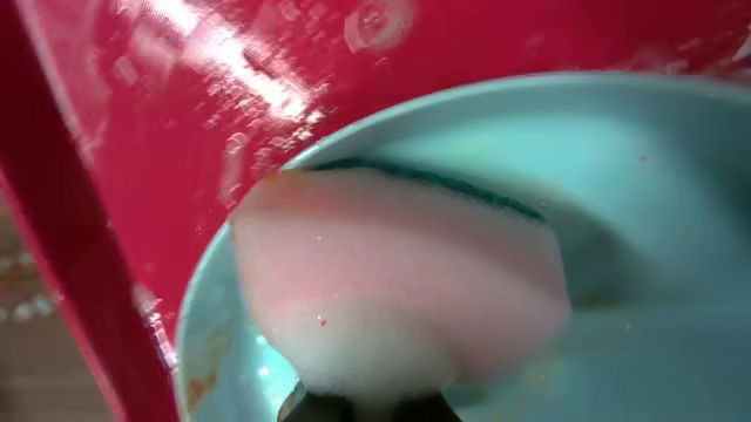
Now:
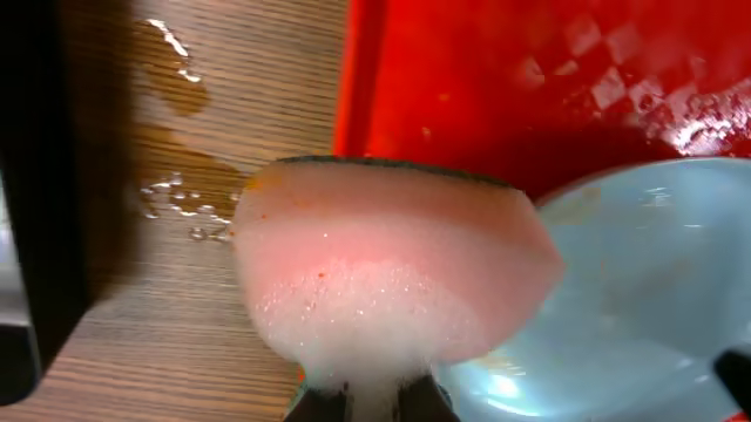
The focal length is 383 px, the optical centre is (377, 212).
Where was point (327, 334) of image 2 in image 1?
moved
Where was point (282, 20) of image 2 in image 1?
out of view
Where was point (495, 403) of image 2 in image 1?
out of view
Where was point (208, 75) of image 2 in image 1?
out of view
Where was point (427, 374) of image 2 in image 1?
on the gripper
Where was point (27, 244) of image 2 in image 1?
out of view
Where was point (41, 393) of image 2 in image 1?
out of view
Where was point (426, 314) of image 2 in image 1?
moved
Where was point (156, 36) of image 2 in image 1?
out of view
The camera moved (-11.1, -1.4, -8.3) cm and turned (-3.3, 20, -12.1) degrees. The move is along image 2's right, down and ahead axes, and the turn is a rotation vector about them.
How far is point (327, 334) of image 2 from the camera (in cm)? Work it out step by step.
Same point in image 1: it moved, so can't triangulate
Depth by eye ≈ 7.0 cm
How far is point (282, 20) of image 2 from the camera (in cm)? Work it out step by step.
Same point in image 1: out of view, so can't triangulate
Depth by eye ≈ 13.9 cm
